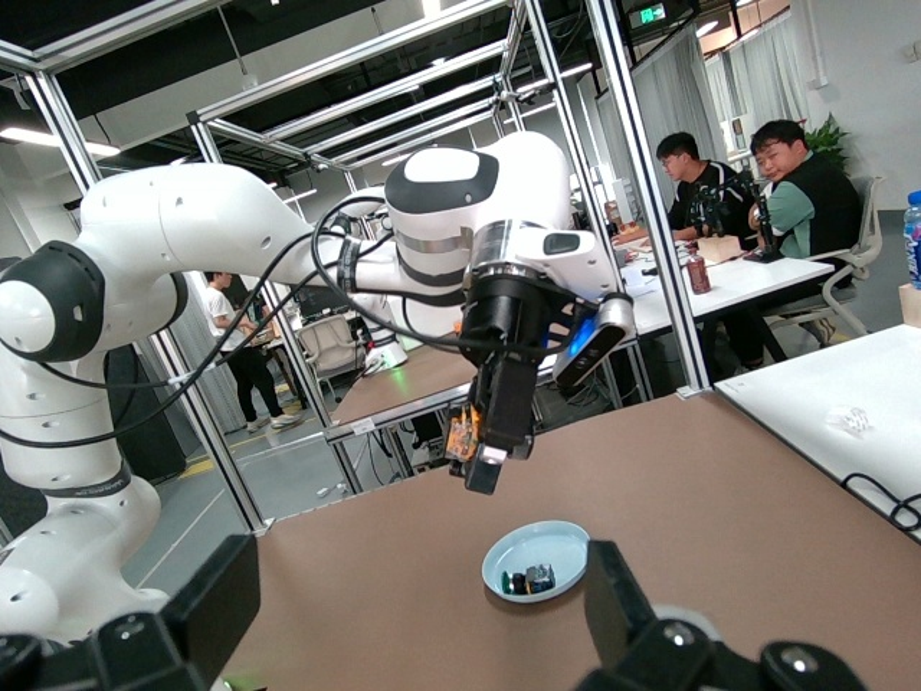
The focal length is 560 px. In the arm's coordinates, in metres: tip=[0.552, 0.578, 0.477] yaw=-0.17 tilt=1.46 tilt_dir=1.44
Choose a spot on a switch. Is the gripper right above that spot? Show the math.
Switch: at (464, 432)
Going straight down, the gripper lands: below the picture
Offset right in the picture ≈ -0.014 m
Offset up in the picture ≈ 0.287 m
Picture right, in the arm's axes = (cos(yaw), sin(yaw)) = (cos(-0.17), sin(-0.17)) = (0.986, -0.169)
Picture up, in the arm's axes = (-sin(yaw), cos(yaw)) = (0.169, 0.986)
Move = offset right × picture right + offset up × picture up = -0.014 × (0.986, -0.169) + 0.287 × (0.169, 0.986) = (0.035, 0.285) m
Target = tip + move = (0.552, 0.578) + (0.035, 0.285) = (0.587, 0.863) m
Distance to move = √(0.035² + 0.285²) = 0.287 m
Lined up (within 0.02 m)? 0.287 ≥ 0.02, so no
